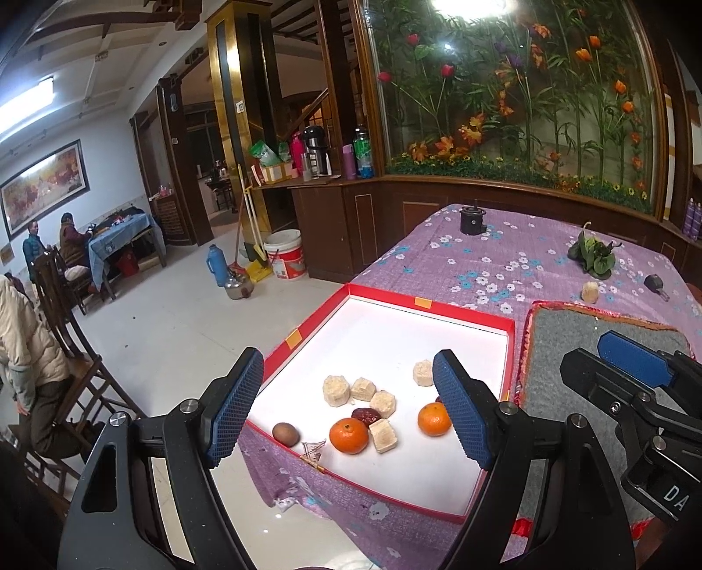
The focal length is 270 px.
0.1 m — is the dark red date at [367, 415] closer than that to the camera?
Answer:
nope
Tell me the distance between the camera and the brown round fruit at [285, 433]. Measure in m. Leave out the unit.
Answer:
0.219
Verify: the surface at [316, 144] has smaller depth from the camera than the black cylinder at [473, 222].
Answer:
nope
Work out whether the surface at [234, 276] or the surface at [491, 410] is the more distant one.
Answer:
surface at [234, 276]
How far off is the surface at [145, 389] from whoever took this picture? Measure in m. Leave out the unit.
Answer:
1.213
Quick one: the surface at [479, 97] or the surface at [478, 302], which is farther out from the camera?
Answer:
surface at [479, 97]
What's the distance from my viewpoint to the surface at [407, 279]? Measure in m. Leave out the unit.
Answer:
0.482
